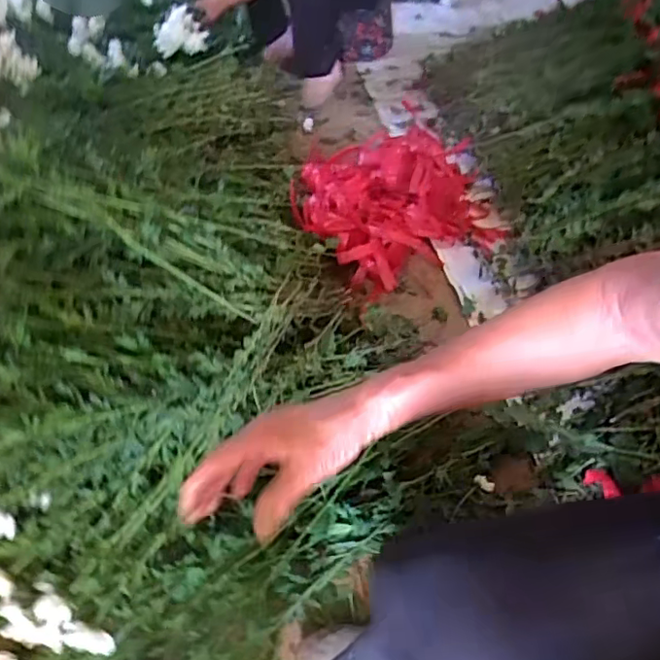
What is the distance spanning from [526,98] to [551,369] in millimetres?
1238

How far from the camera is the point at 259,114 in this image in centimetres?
157.8

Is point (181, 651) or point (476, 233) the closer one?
point (181, 651)

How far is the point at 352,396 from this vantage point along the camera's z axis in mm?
446

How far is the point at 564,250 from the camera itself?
1.177 metres

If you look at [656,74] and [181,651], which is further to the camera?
[656,74]

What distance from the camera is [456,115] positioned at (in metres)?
1.678

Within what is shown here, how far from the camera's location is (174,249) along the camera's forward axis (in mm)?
966

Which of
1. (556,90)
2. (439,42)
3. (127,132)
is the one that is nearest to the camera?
(127,132)

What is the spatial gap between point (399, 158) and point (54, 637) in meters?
1.159

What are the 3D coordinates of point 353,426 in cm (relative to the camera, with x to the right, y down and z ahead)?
(1.7, 7.2, 43.5)

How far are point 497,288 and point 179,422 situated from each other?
2.314 ft

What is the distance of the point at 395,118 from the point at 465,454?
4.023 ft

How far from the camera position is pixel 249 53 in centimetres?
196.0

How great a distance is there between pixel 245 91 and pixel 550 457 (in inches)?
47.19

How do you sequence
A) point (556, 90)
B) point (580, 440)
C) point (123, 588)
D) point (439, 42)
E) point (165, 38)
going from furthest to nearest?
point (439, 42)
point (165, 38)
point (556, 90)
point (580, 440)
point (123, 588)

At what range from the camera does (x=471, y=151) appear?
146.0cm

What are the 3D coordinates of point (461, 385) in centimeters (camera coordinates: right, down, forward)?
(10.1, 4.3, 45.0)

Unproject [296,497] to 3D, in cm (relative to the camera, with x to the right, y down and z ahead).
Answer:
(-2.4, 12.3, 42.4)

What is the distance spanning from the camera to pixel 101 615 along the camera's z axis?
70.9cm

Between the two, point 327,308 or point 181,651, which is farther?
point 327,308

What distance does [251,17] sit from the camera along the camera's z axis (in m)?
1.932

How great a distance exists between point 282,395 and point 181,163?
0.608 meters
